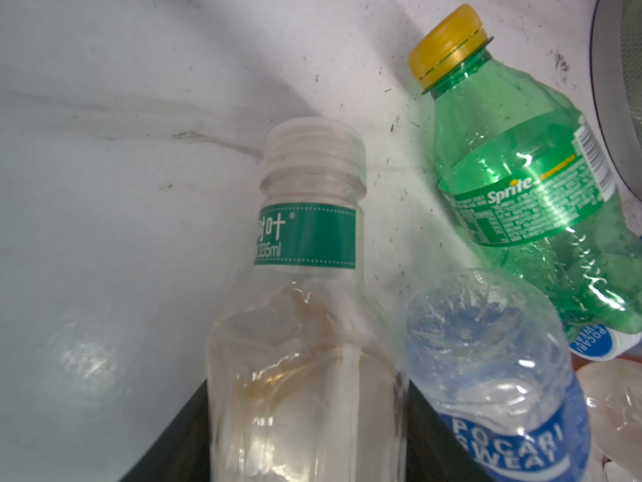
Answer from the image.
**Estimate how far from the lens the tabletop located at (x=75, y=167) is. No need to be exact.**
Depth: 4 inches.

**I need the actual distance from point (x=334, y=112) to point (x=407, y=178), not the on-screen one. No need to be exact.**
I get 2 inches.

**For point (x=494, y=457) and point (x=334, y=112), whose distance to the camera is larger?**
The more distant is point (x=334, y=112).

**What's the distance from my viewpoint to the crumpled blue-labelled bottle located at (x=512, y=397)? No need to be exact.**
The camera is 4 inches from the crumpled blue-labelled bottle located at (x=512, y=397).

